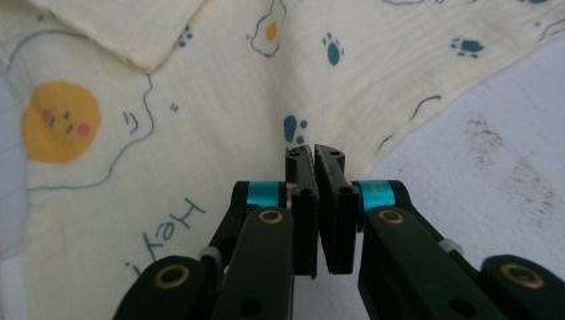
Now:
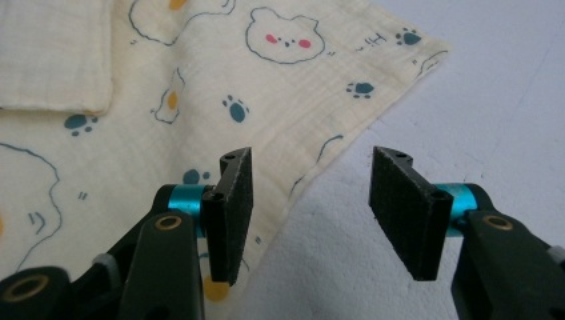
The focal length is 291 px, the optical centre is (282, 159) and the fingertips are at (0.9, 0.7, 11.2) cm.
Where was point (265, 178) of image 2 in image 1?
[352, 129]
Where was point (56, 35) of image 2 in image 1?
out of view
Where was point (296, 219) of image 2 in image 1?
[381, 173]
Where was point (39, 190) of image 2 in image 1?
[133, 92]
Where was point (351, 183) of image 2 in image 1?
[445, 147]
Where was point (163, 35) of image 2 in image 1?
out of view
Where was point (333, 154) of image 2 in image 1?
[428, 114]
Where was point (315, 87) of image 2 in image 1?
[416, 37]
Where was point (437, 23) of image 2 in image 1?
out of view
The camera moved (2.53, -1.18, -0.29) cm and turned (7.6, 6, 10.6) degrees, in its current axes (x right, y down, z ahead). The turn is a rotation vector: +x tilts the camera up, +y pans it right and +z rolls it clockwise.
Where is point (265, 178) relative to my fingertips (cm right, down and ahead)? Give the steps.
Match in image 1: (352, 129)
Lens distortion: small
Corrected for the turn = (352, 129) rotated by (-7.6, -6, -10.6) degrees = (317, 158)
Shift in x = 317 - 265 = 52 px
Pixels from centre = 317 - 282 = 35 px
Depth = (focal length * move right - pixels from centre * move ahead) / shift = (291 * 2.53 - 35 * (-0.29)) / 52 = (736.23 - (-10.15)) / 52 = 746.38 / 52 = 14.4 cm
Right of the camera = (x - centre x) * depth / focal length = (265 - 282) * 14.4 / 291 = -0.8 cm
Down from the camera = (y - centre y) * depth / focal length = (178 - 159) * 14.4 / 291 = 0.9 cm
Offset = (right, down, depth) - fingertips = (-0.8, 0.9, 14.4) - (0.9, 0.7, 11.2) = (-1.7, 0.2, 3.2) cm
Between the fingers? no
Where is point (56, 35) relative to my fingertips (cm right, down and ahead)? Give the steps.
Match in image 1: out of view, so can't triangulate
Depth: about 18.0 cm
Right of the camera: about -14.1 cm
Down from the camera: about -7.8 cm
Offset = (right, down, depth) - fingertips = (-14.1, -7.8, 18.0) - (0.9, 0.7, 11.2) = (-15.0, -8.5, 6.8) cm
Between the fingers? no
